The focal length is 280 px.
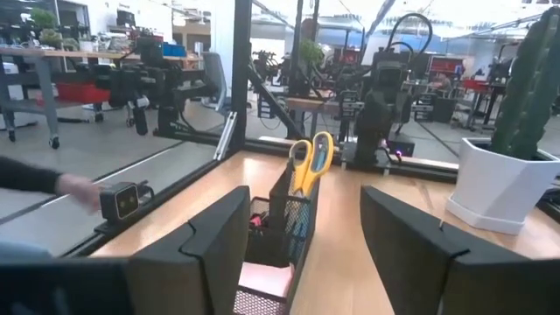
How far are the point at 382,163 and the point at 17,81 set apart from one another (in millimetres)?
3657

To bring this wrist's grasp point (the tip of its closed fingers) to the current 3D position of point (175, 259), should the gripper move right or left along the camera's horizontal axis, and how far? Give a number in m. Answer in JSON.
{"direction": "left", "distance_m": 0.032}

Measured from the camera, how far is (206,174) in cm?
61.9

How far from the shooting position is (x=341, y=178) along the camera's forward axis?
66.8 cm

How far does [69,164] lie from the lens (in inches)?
91.46

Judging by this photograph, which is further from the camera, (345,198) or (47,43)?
(47,43)

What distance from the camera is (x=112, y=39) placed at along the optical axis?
121.42 inches

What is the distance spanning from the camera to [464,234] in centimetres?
6.9

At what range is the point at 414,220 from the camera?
76 millimetres

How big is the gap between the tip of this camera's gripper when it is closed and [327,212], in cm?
40.9

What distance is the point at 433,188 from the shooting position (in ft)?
2.12

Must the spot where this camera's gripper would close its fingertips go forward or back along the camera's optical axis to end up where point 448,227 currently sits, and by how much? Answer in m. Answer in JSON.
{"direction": "back", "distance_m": 0.036}

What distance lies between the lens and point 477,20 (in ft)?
13.10

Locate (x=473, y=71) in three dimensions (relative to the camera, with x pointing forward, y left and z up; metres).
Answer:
(4.142, -2.834, 1.287)

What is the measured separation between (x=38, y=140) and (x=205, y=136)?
2.95m

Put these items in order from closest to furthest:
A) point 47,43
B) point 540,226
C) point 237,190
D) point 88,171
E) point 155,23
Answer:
point 237,190 < point 540,226 < point 88,171 < point 47,43 < point 155,23

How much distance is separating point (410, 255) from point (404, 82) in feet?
1.81

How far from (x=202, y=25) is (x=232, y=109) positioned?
4.06m

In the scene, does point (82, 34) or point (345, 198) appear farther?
point (82, 34)

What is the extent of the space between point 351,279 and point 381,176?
397 mm

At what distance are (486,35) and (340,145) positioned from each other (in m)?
4.56

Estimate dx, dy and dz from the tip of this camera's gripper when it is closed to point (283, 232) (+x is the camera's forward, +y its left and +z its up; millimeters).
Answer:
(233, 6, -69)

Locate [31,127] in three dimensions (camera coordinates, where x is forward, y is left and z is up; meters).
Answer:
(3.179, 2.799, 0.358)

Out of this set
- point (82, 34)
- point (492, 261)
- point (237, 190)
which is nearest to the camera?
point (492, 261)

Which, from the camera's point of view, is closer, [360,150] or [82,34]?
[360,150]

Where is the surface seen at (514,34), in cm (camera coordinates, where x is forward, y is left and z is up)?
(391.6, -325.0, 172.6)

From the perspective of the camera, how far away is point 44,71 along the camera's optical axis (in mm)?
2617
